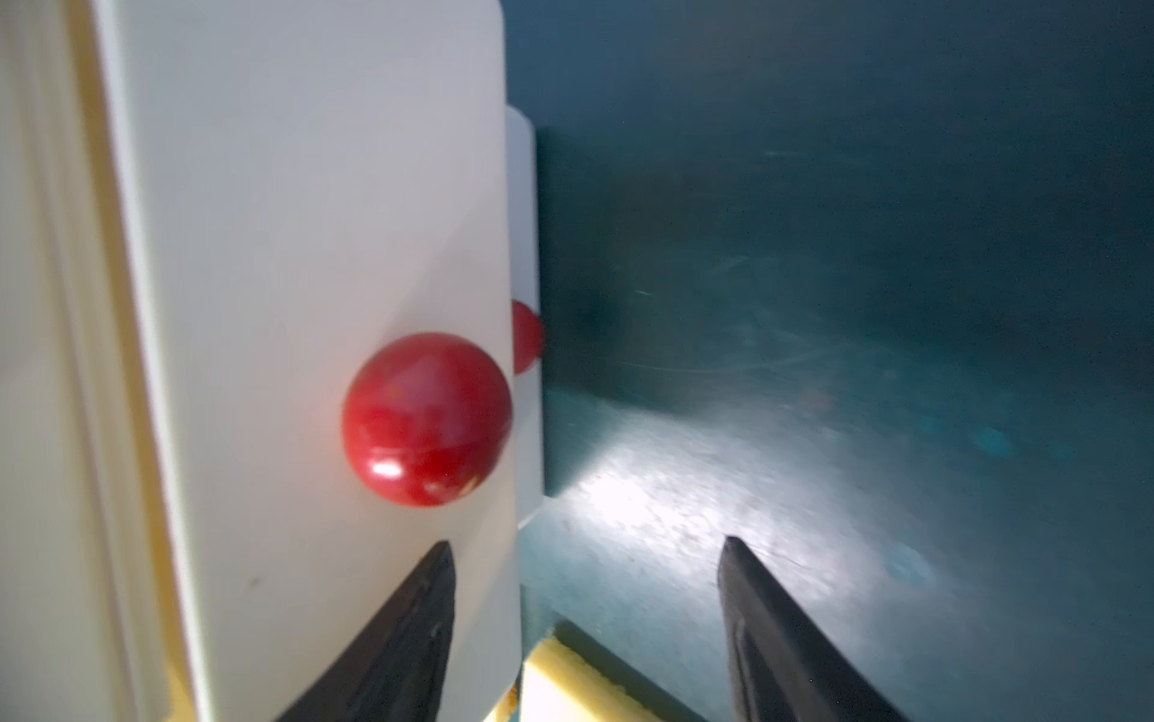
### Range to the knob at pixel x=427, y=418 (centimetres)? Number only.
9.2

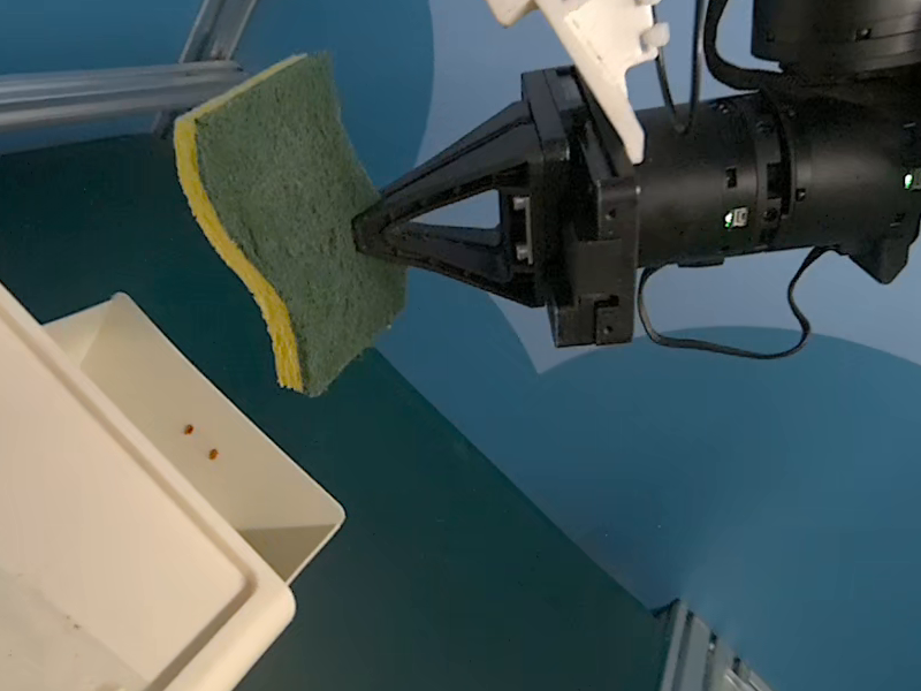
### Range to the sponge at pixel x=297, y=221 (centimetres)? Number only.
28.9

